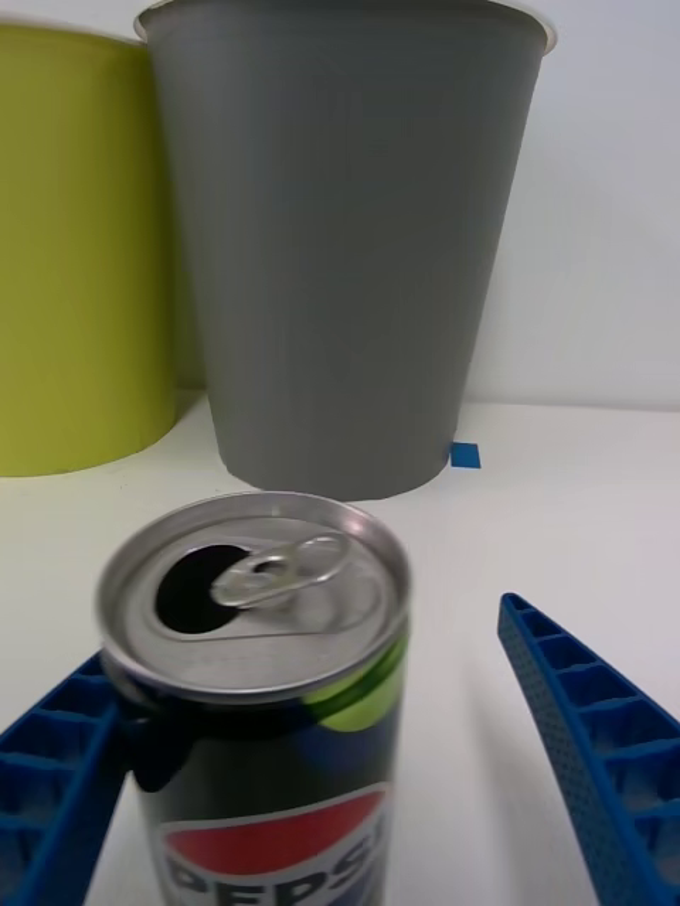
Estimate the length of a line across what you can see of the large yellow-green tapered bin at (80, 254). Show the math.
Physical size: about 22.7 cm
Opposite edges: (87, 34), (87, 466)
Apparent size = 466 - 34 = 432 px
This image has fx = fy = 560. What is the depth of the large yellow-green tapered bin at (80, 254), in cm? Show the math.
Distance from the camera = focal length * physical size / apparent size = 560 * 22.7 / 432 = 29.4 cm
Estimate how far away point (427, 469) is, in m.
0.335
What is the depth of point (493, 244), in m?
0.293
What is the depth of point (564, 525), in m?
0.298
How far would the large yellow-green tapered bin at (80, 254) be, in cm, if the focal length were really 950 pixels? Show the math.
Distance from the camera = focal length * physical size / apparent size = 950 * 22.7 / 432 = 49.9 cm
